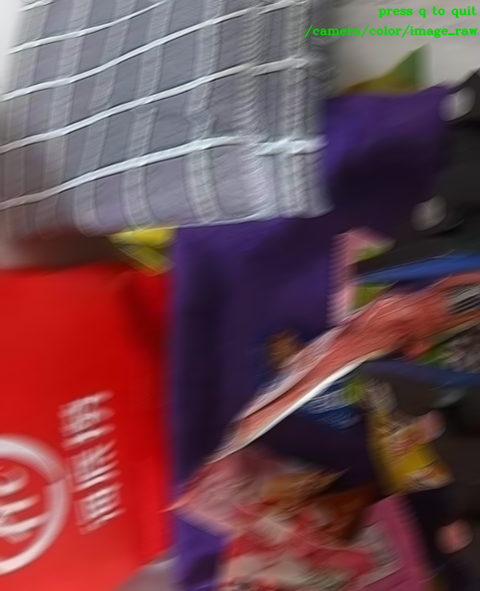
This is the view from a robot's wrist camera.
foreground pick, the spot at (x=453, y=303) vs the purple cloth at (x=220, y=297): The spot at (x=453, y=303)
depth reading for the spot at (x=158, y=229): 0.21 metres
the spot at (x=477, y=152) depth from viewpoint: 0.06 metres
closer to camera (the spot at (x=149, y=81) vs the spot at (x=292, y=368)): The spot at (x=292, y=368)
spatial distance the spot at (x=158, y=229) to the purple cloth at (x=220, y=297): 0.05 metres
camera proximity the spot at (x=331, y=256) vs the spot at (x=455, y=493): The spot at (x=455, y=493)
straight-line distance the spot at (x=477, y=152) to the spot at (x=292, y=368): 0.09 metres
